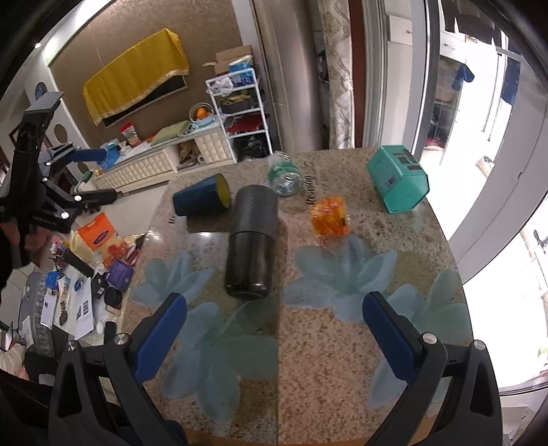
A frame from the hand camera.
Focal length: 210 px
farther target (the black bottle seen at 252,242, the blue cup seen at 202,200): blue cup
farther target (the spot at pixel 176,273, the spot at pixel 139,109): spot at pixel 139,109
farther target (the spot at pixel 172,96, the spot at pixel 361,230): spot at pixel 172,96
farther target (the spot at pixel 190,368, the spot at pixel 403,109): spot at pixel 403,109
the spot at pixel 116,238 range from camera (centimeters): 79.6
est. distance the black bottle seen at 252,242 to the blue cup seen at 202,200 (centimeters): 16.9
